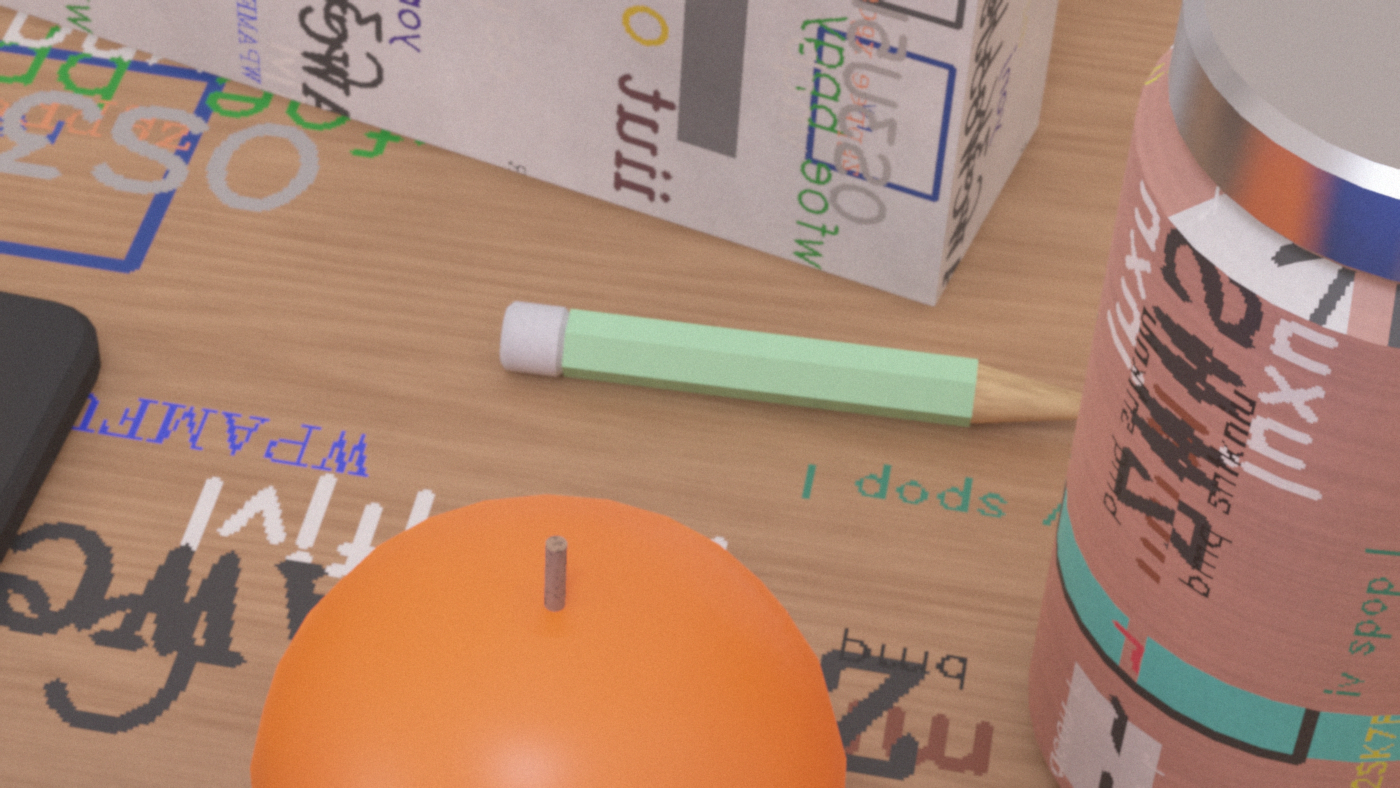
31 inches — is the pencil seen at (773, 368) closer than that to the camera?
Yes.

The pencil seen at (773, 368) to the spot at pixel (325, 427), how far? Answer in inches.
2.7

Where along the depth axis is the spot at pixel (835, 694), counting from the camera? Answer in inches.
17.1

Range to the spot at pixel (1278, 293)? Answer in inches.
13.3

